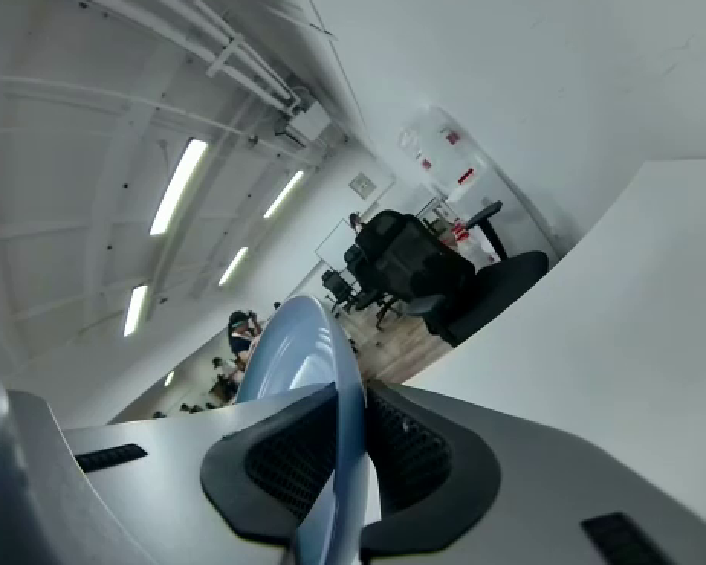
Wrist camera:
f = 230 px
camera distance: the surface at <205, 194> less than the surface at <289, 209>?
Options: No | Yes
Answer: Yes
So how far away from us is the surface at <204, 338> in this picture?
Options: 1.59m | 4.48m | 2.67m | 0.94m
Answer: 4.48m
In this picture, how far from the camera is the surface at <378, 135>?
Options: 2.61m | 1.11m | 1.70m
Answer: 2.61m
